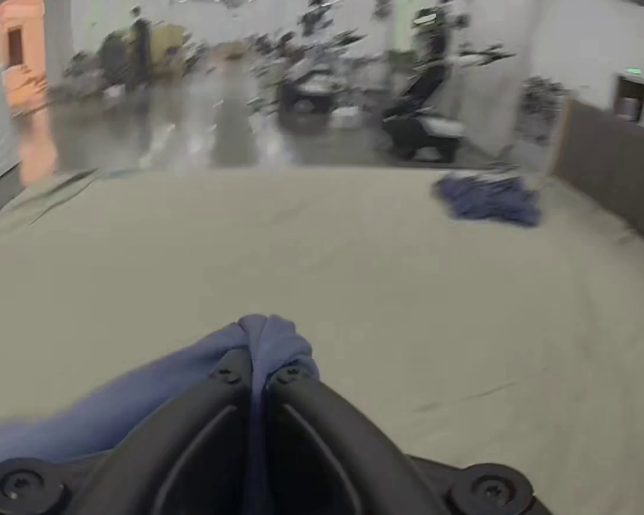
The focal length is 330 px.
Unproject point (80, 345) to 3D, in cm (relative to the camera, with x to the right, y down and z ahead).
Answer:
(-31.8, 13.4, 36.6)

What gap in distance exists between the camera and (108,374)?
1.131 feet

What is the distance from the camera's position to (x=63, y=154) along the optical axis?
86.74 inches

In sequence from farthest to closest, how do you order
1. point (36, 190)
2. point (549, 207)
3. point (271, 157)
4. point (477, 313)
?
1. point (271, 157)
2. point (549, 207)
3. point (36, 190)
4. point (477, 313)

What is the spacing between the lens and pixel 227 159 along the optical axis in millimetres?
2367

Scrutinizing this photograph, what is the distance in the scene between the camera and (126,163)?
7.054 feet

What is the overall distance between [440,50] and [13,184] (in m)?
3.470

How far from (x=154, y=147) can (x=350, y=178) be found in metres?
2.267

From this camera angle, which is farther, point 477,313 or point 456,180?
point 456,180

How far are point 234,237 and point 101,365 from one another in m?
0.357

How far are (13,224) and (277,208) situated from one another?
0.649 m

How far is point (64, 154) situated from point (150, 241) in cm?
262.1

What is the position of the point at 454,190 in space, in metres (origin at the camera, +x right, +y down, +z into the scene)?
(0.377, -0.177, 0.891)

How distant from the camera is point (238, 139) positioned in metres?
2.855

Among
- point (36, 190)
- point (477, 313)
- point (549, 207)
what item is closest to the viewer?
point (477, 313)

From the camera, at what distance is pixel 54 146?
2.363m

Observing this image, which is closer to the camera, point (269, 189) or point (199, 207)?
point (199, 207)

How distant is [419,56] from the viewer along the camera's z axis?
8.309 ft

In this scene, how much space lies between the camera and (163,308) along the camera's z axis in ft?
1.502

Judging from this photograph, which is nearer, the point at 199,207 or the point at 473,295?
the point at 473,295

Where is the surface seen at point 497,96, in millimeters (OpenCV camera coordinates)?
(1739, -1439, 2694)

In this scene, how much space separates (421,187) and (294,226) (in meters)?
0.468

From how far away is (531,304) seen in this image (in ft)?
1.846
